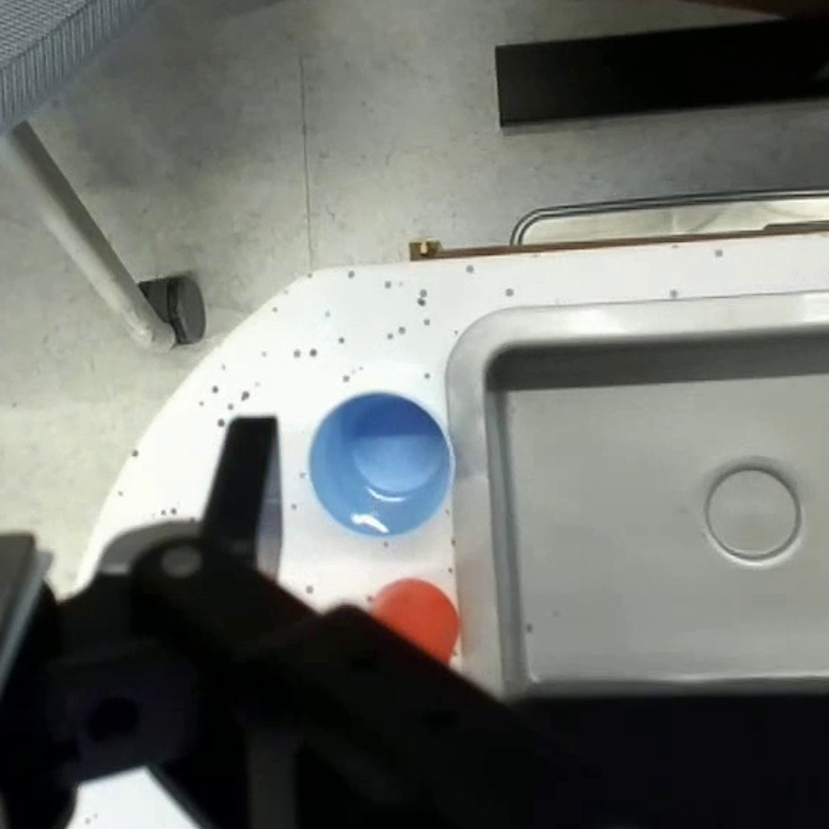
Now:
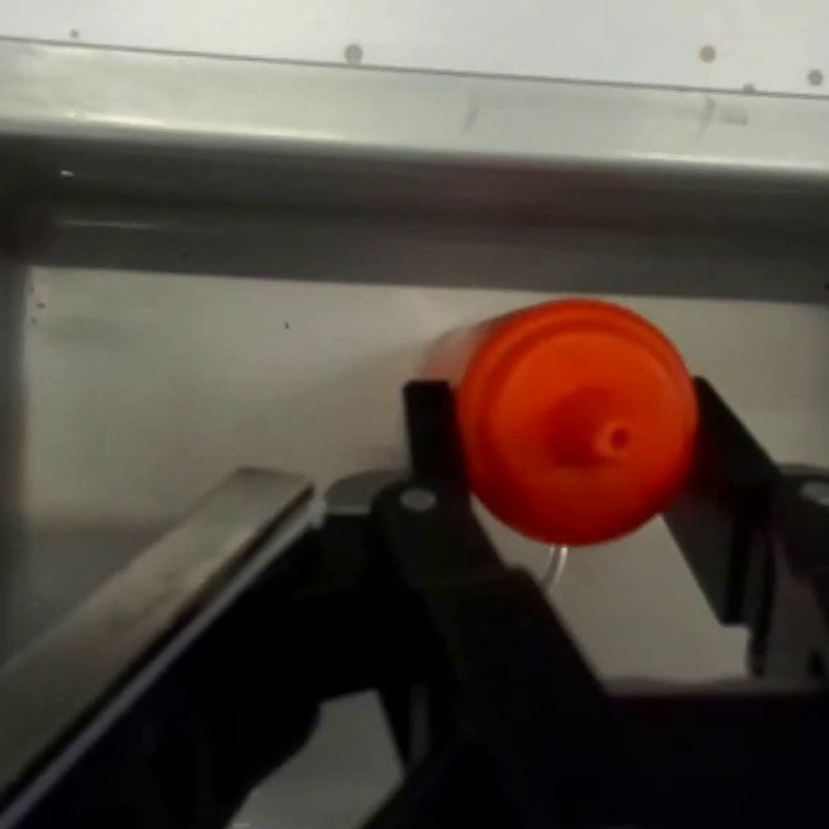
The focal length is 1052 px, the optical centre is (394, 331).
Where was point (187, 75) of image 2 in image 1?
[607, 312]
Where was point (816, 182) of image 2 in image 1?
out of view
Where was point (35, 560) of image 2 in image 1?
[529, 536]
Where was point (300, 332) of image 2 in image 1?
[647, 411]
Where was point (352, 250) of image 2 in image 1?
[668, 367]
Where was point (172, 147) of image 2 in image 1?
[601, 340]
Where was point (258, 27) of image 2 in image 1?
[634, 288]
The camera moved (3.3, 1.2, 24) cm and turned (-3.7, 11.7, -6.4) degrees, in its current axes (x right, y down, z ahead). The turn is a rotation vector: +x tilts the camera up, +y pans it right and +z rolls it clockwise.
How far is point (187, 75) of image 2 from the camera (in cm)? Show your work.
In image 1: (607, 312)
Lens distortion: small
Corrected for the turn = (607, 312) rotated by (3.7, -11.7, 6.4) degrees = (395, 256)
Parallax in x = 395 - 187 = 208 px
Pixels from centre = 395 - 394 = 1 px
Depth = (focal length * move right - pixels from centre * move ahead) / parallax = (1052 * 3.3 - 1 * 24) / 208 = (3471.6 - 24) / 208 = 3447.6 / 208 = 16.6 cm
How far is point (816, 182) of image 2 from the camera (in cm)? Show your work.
In image 1: out of view, so can't triangulate
Estimated depth ~ 17.7 cm
